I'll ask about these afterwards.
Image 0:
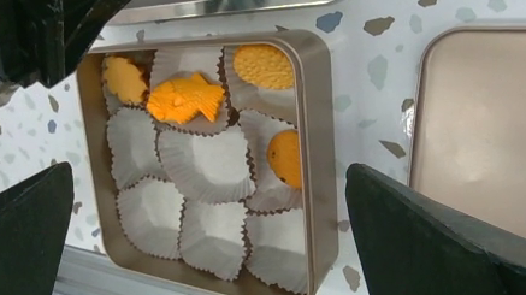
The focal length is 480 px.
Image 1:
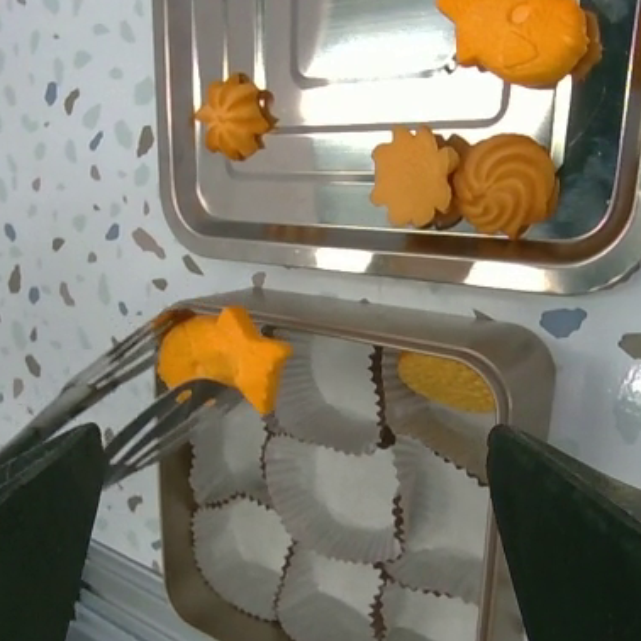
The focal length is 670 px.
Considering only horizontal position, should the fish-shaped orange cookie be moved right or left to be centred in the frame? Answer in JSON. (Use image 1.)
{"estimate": "left"}

